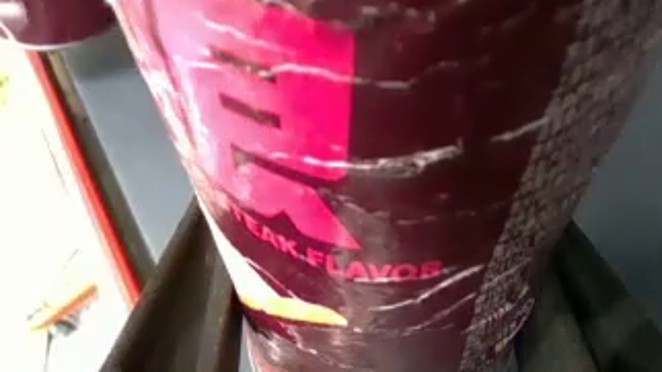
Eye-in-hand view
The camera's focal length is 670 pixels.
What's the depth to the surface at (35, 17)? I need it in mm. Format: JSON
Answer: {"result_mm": 258}
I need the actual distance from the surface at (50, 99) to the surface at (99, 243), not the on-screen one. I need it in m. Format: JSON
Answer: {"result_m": 0.081}
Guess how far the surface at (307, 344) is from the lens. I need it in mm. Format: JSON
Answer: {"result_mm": 90}
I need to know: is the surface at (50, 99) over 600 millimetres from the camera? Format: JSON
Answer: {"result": false}
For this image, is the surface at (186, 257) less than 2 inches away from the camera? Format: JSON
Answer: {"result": false}
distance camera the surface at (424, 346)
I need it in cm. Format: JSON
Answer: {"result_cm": 8.7}
